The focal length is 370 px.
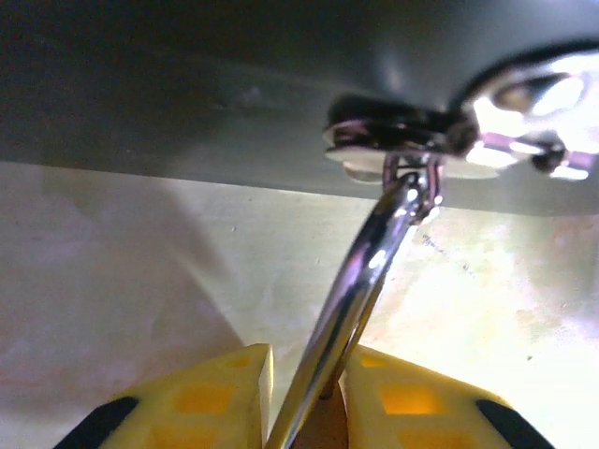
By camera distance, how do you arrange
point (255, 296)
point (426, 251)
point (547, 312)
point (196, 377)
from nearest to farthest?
point (196, 377), point (255, 296), point (426, 251), point (547, 312)

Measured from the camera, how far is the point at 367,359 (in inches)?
3.17

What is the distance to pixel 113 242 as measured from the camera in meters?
0.083

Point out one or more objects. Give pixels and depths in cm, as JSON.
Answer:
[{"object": "metal hasp", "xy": [393, 140], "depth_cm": 5.2}]

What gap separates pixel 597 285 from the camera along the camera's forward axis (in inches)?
6.03

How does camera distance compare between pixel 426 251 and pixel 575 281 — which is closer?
pixel 426 251

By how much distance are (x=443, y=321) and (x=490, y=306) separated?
2.2 cm

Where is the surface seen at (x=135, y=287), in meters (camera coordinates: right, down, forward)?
(-0.038, 0.015, 0.085)

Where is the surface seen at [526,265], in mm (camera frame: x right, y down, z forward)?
(85, 15, 136)

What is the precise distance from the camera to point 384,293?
0.111m

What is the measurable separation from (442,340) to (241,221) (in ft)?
0.252

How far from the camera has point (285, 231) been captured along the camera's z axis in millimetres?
99

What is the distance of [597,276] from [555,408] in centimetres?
5.7

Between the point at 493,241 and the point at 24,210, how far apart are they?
0.452 ft

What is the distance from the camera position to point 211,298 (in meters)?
0.091

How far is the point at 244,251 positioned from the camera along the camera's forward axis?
0.095 metres

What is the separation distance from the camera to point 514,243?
0.134 m

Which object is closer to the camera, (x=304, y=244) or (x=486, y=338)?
(x=304, y=244)
